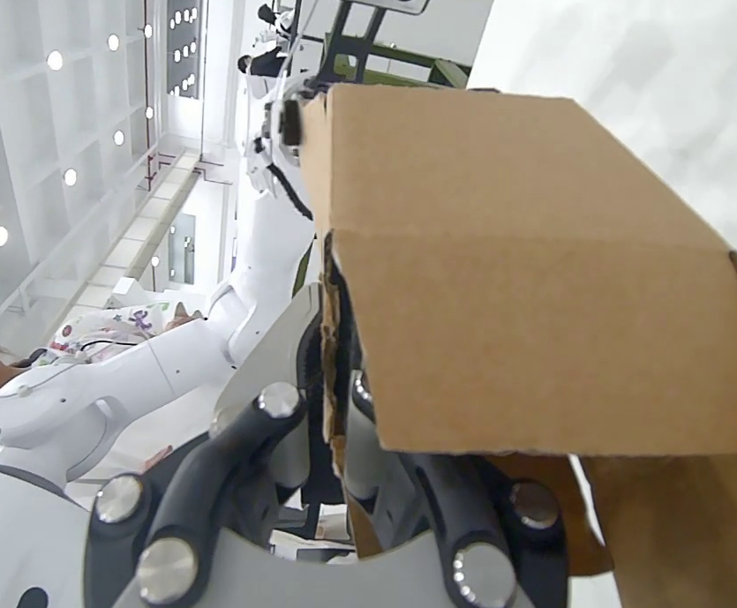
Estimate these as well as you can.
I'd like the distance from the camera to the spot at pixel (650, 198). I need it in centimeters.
~9.6 cm
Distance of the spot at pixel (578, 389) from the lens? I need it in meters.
~0.067 m
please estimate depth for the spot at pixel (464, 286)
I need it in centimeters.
~7.3 cm
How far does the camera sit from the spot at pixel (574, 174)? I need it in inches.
~4.1 in
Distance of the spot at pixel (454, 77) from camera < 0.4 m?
No
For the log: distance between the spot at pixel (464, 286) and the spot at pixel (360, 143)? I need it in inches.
~2.0 in
